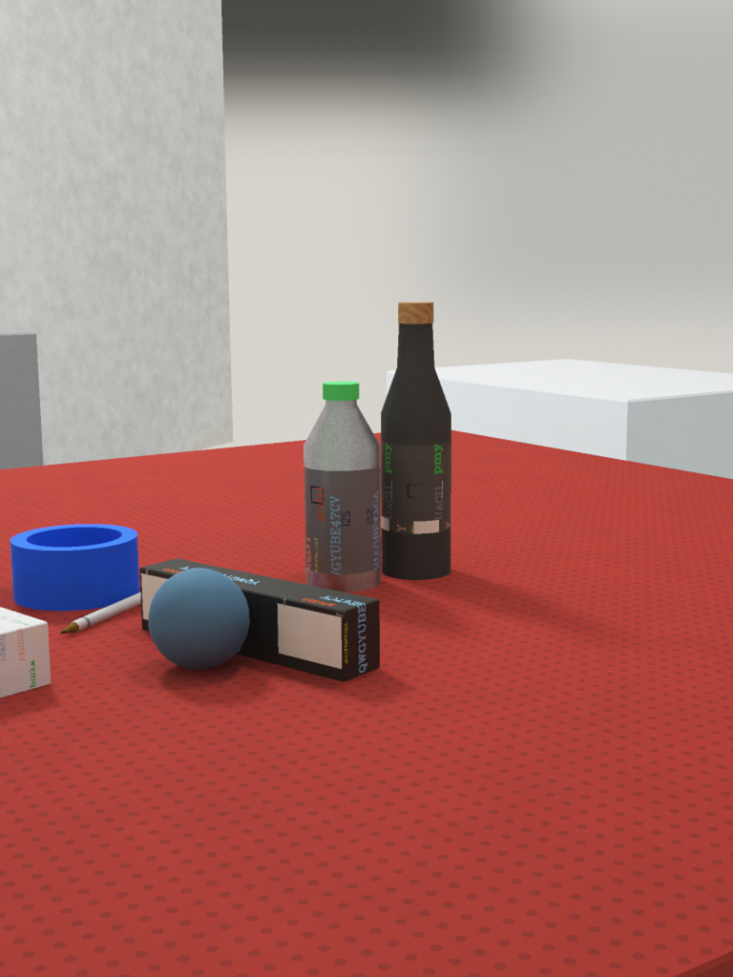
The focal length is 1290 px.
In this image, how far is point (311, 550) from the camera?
1057 mm

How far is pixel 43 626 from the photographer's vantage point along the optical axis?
2.685 feet

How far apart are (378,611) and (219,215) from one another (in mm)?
5447

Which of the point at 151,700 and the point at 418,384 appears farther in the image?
the point at 418,384

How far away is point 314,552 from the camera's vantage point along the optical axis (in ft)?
3.458

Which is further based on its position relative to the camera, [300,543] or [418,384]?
[300,543]

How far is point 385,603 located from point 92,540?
25.8 centimetres

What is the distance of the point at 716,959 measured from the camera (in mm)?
499

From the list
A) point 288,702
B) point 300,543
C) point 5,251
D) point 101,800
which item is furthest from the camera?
point 5,251

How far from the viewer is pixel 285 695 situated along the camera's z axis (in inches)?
31.66

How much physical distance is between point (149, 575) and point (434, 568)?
0.265 meters

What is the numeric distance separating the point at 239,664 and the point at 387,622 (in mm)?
141

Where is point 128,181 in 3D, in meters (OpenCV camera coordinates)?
(-1.008, -1.299, 5.454)

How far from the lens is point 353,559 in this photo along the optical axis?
1046mm

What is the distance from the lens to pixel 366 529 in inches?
41.23

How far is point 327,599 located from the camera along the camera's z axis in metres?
0.846

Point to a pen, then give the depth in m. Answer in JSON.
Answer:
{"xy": [103, 614], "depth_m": 0.967}

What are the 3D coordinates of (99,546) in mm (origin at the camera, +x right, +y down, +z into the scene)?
(-208, 45, 1007)

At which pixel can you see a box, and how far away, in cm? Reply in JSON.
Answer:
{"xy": [292, 621], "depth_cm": 84.8}
